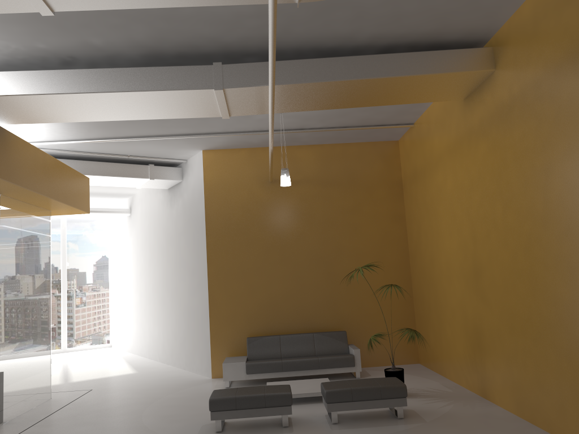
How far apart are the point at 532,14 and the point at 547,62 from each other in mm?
591

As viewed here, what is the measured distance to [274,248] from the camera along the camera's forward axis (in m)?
9.98

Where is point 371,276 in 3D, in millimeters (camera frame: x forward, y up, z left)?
(9986, -1177, -1638)

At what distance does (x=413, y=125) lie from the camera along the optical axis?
9.26m

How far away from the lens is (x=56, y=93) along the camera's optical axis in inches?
226

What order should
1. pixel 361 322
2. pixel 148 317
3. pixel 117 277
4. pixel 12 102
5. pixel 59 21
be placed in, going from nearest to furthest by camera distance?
1. pixel 59 21
2. pixel 12 102
3. pixel 361 322
4. pixel 148 317
5. pixel 117 277

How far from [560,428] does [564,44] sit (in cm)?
375

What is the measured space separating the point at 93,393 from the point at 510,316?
7.04 metres

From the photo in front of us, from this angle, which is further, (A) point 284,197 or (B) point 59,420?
(A) point 284,197

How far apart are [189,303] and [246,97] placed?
5.80 metres

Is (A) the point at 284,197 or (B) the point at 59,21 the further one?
(A) the point at 284,197

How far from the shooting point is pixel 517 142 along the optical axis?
558 cm

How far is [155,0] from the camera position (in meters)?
4.13

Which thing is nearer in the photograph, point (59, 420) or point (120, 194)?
point (59, 420)

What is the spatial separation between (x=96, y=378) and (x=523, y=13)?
9.97 metres

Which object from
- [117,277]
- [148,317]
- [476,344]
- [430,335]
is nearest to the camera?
[476,344]

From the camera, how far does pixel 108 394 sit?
8.75m

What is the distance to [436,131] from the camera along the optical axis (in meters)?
8.10

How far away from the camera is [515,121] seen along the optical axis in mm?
5581

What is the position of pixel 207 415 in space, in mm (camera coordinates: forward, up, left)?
(6860, -2719, 1126)

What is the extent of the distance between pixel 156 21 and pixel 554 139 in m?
4.16

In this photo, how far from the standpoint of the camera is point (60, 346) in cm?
1554

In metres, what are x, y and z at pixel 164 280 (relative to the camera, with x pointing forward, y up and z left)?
(12.00, -1.51, 2.98)
